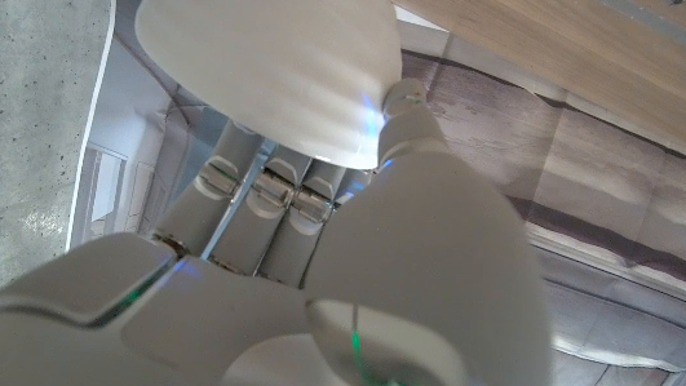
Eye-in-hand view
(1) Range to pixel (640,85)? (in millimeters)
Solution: That's 425 millimeters.
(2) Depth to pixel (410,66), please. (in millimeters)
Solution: Close to 530 millimeters.
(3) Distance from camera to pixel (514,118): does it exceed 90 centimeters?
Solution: no
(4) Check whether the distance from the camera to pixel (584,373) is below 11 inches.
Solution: no
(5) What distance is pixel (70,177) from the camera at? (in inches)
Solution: Roughly 21.8 inches from the viewpoint.
